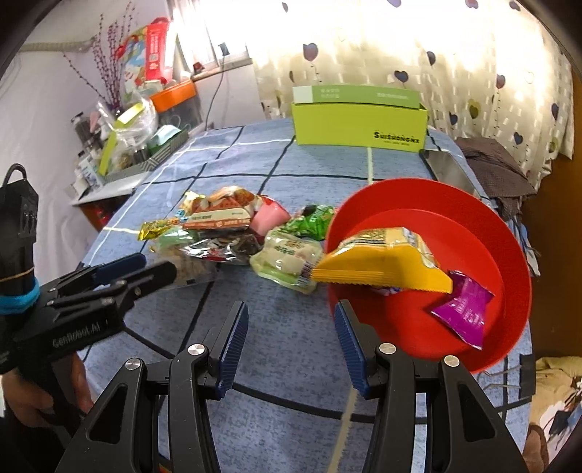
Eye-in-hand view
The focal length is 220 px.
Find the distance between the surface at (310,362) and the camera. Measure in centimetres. 16.8 cm.
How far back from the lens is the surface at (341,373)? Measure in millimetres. 158 mm.
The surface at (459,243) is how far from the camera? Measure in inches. 8.2 in.
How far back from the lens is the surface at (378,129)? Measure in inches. 14.0 in.
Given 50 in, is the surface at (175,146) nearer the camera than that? Yes.
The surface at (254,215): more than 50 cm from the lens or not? No.
